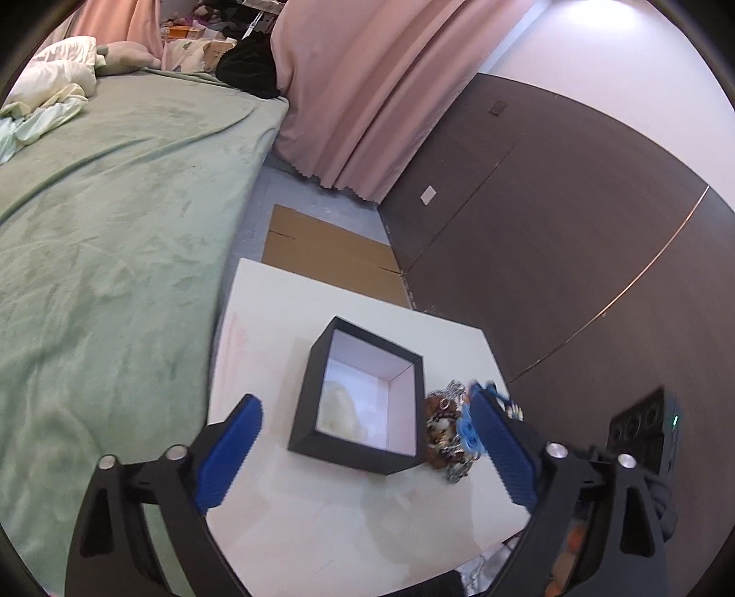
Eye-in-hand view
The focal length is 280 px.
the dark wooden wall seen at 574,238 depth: 668 millimeters
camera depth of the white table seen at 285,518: 171 millimeters
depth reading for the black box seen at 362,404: 286 millimeters
